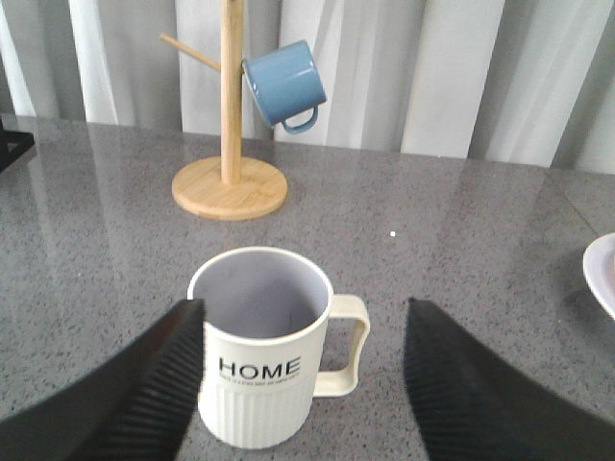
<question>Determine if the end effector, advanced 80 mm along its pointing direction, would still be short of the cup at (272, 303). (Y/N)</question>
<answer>Y</answer>
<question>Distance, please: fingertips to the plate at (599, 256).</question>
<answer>approximately 41.5 cm</answer>
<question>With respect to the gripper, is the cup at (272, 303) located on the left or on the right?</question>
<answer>left</answer>
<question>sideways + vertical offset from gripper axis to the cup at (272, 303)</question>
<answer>left 2.5 cm, down 9.7 cm</answer>
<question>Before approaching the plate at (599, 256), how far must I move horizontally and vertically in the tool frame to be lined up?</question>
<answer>right 26.9 cm, down 11.4 cm</answer>
